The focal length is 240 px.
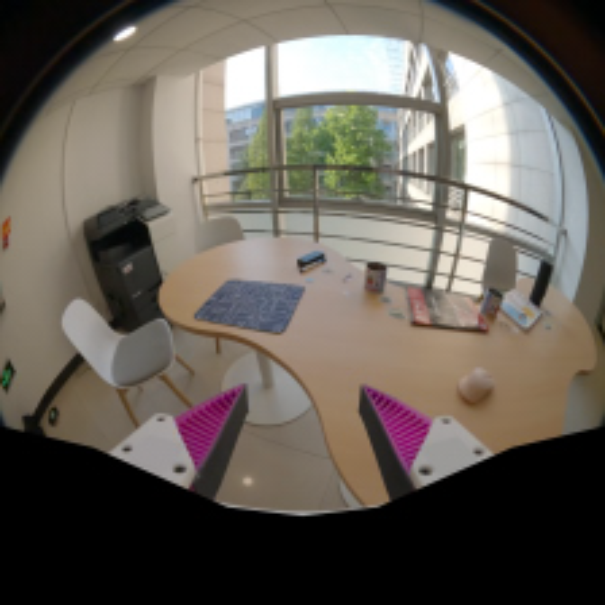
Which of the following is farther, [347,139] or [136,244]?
[347,139]

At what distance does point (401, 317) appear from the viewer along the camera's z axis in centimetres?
65.3

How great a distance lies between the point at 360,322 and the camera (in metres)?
0.641

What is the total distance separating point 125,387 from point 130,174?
2.094m

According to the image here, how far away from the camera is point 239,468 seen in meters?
0.918

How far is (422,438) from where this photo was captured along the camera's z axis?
0.272 ft

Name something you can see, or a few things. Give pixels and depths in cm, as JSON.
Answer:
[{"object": "white mouse", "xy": [476, 390], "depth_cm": 37.5}, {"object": "blue mouse mat", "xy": [252, 306], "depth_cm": 72.0}, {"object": "white chair", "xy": [125, 347], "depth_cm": 96.9}, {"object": "wooden table", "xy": [352, 338], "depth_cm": 59.0}, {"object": "black printer stand", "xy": [125, 263], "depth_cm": 126.1}]

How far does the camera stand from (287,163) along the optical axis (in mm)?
1951

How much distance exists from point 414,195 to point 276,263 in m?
1.486

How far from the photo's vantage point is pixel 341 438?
36.5 centimetres

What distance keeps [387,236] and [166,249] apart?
6.131ft

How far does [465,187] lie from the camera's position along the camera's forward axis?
4.547 ft

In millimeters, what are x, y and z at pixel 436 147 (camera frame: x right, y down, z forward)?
(1109, -1285, 1398)

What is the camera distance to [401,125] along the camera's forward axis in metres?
1.427

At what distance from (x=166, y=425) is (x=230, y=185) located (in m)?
2.552

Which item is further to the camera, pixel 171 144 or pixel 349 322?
pixel 171 144

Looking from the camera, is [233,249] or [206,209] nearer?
[233,249]

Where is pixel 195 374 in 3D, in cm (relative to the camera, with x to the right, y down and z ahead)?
(-72.9, 49.3, 144.3)
